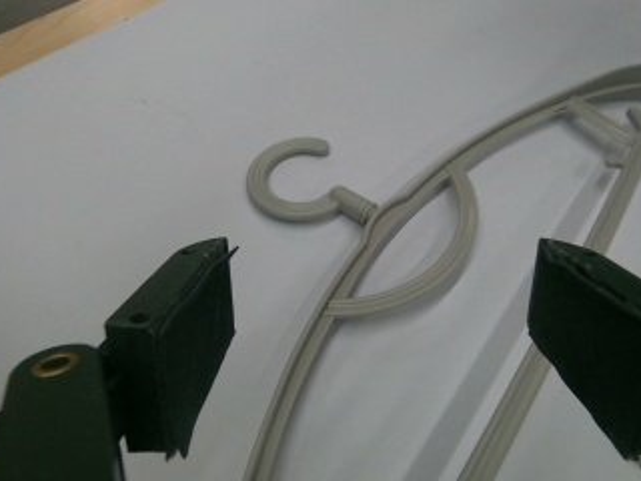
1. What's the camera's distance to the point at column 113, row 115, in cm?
roughly 29.4 cm
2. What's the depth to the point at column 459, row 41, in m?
roughly 0.335 m
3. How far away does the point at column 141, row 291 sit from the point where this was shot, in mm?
roughly 77 mm
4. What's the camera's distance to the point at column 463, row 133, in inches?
roughly 11.0 in
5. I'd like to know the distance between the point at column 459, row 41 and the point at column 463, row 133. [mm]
roughly 104 mm
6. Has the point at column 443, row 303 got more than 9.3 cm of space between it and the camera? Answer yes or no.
yes
